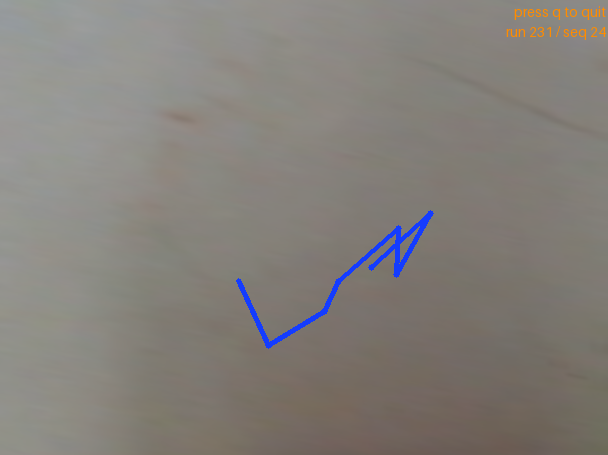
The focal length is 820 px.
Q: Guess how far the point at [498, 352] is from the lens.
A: It's 88 millimeters away.
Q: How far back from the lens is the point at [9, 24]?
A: About 94 millimeters.
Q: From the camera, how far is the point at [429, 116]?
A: The camera is 86 millimeters from the point at [429, 116].
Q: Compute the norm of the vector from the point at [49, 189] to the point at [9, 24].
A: My estimate is 19 millimeters.
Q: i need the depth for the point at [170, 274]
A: Close to 95 millimeters.
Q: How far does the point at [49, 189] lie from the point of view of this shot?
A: That's 97 millimeters.
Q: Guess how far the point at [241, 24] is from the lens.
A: Somewhere near 88 millimeters.
